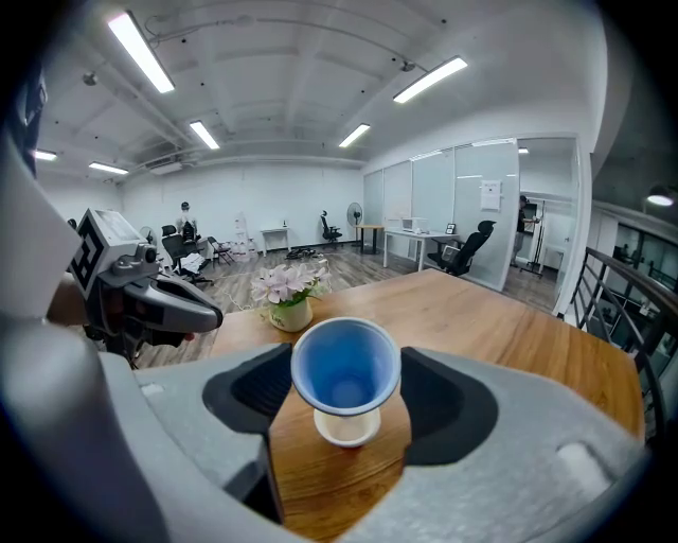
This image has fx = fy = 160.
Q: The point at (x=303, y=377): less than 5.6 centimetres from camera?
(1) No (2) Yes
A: (1) No
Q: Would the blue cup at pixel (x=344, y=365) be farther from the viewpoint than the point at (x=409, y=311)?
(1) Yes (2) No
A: (2) No
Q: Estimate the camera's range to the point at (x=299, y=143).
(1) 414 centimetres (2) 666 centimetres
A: (1) 414 centimetres
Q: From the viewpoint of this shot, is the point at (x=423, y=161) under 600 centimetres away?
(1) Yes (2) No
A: (1) Yes
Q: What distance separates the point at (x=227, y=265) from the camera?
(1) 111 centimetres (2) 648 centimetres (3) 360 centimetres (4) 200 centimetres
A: (3) 360 centimetres
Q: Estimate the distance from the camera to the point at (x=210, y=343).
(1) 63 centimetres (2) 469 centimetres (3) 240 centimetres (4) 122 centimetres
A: (4) 122 centimetres
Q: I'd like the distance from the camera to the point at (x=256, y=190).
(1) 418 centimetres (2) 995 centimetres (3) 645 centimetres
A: (1) 418 centimetres
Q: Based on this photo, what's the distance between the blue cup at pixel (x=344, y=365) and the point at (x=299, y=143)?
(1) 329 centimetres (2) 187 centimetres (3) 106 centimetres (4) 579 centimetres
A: (4) 579 centimetres
